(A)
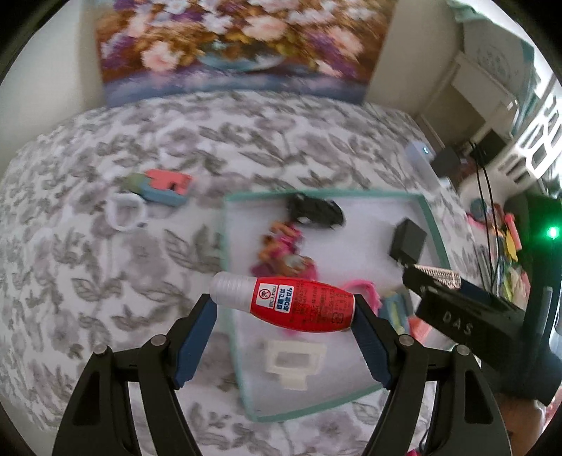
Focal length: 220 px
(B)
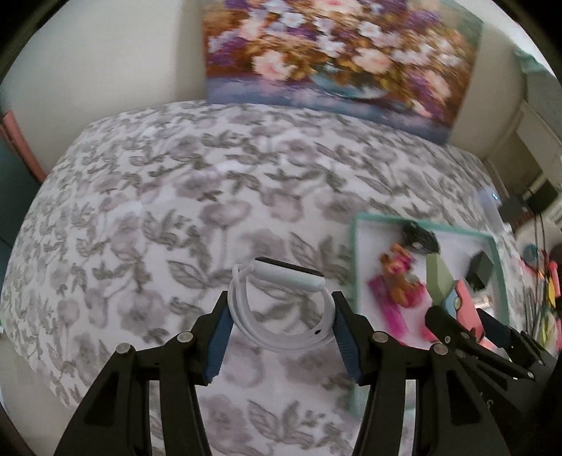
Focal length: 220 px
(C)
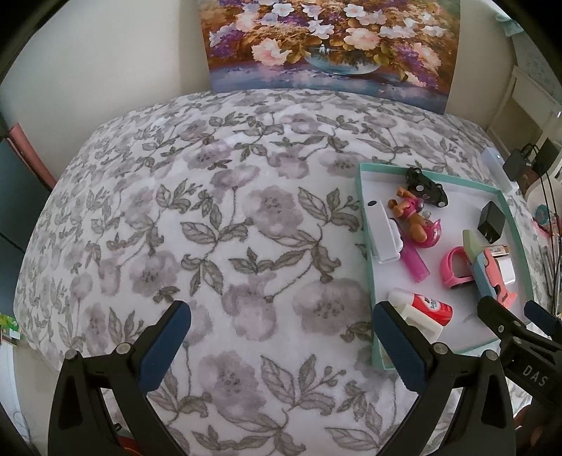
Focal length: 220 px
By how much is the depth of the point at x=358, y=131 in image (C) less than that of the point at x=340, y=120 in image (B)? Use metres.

0.069

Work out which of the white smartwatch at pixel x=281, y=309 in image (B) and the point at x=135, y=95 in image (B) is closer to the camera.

white smartwatch at pixel x=281, y=309 in image (B)

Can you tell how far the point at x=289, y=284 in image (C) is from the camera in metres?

0.213

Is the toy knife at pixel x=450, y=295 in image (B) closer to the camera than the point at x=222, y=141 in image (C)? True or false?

True.

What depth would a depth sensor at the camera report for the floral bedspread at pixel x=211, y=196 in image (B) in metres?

0.286

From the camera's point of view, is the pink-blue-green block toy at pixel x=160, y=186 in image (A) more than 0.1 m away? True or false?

True.

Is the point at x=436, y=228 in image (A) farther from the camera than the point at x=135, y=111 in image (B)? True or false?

False.

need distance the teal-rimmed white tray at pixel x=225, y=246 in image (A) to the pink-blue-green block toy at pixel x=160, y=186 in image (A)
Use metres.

0.116

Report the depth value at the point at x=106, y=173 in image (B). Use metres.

0.312

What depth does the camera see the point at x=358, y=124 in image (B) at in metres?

0.387

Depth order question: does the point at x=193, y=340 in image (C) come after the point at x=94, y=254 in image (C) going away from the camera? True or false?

False.

